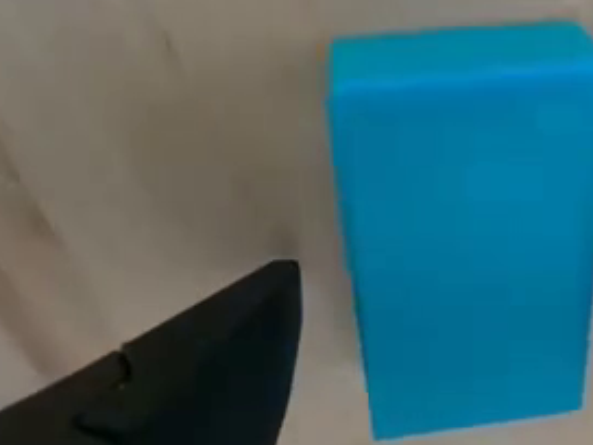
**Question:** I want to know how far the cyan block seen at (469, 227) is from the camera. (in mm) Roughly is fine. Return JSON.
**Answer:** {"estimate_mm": 90}

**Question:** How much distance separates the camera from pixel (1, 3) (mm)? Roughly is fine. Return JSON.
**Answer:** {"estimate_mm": 95}

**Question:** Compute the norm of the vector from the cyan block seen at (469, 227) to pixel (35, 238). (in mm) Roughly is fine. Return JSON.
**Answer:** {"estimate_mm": 65}

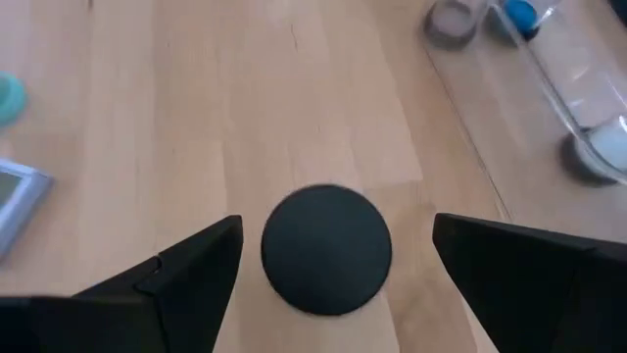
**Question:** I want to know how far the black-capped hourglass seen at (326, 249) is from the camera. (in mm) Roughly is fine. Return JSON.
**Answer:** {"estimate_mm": 110}

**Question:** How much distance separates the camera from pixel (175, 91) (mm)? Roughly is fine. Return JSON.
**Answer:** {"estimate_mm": 242}

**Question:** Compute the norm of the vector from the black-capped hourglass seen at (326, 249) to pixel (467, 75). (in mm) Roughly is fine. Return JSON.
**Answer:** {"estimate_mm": 230}

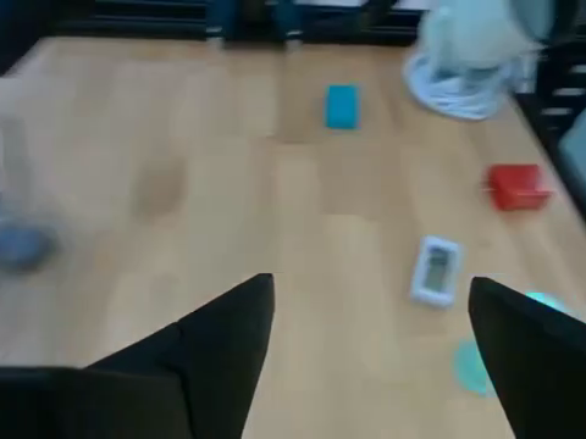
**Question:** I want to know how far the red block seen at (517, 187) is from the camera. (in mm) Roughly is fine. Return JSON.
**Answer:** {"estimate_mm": 392}

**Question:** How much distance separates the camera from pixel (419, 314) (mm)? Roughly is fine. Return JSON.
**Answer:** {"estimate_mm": 338}

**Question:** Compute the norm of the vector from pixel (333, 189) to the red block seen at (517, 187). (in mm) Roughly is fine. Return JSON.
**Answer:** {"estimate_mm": 193}

